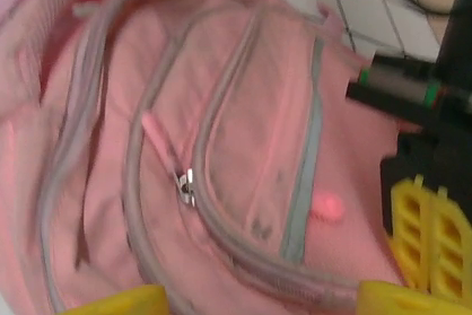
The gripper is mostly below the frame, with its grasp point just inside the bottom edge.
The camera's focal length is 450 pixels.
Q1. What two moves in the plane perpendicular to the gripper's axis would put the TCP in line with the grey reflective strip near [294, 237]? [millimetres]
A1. Right by 18 millimetres, then down by 60 millimetres

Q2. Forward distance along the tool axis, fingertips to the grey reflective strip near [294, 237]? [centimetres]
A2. Roughly 9.8 centimetres

